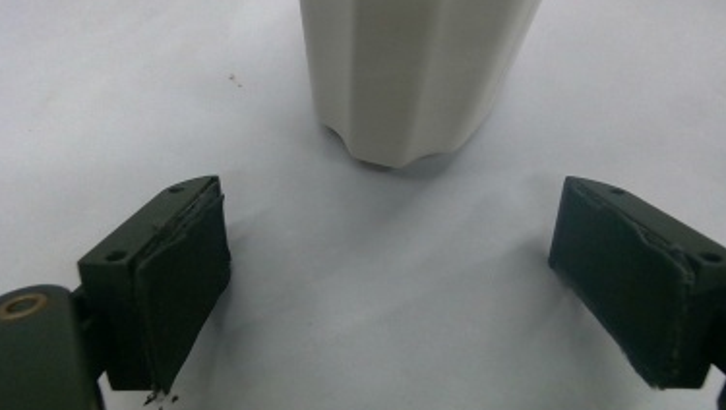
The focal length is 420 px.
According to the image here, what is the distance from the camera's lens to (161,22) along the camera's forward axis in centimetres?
13.9

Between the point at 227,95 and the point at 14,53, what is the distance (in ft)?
0.235

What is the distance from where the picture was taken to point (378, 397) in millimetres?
93

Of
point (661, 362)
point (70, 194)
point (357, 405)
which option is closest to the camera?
point (661, 362)

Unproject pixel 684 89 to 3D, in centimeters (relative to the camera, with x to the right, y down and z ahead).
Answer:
(10.0, -3.6, 12.9)

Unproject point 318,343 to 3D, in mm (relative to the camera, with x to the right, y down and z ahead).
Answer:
(-10, 32, 97)

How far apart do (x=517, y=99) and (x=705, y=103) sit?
5.8 centimetres

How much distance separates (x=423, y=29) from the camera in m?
0.076

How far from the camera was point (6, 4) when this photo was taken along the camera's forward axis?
0.142 m

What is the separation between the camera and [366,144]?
4.23 inches

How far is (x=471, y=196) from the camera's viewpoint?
0.372 ft

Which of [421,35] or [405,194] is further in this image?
[405,194]

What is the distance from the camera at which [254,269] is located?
0.342ft

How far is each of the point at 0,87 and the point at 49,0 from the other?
38 mm

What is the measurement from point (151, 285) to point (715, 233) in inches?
5.24

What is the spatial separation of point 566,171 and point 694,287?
59 millimetres

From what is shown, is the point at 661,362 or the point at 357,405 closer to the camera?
the point at 661,362

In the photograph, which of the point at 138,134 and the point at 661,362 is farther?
the point at 138,134

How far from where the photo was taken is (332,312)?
0.100 m

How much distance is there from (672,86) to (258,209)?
0.131 m

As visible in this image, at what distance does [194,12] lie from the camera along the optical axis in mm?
141

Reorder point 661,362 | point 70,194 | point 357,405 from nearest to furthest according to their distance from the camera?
point 661,362, point 357,405, point 70,194

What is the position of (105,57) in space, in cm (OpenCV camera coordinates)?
(-8.2, -4.7, 13.3)
